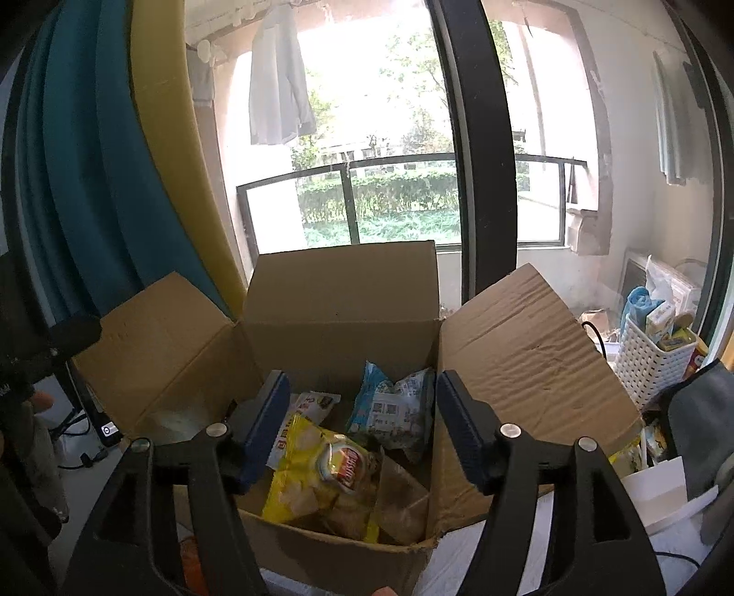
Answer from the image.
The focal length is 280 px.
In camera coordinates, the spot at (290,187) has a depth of one hundred seventy-one centimetres.
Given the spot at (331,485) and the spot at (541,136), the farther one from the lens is the spot at (541,136).
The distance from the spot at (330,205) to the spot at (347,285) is one hundred fifty-three centimetres.
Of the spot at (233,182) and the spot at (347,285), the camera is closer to the spot at (347,285).
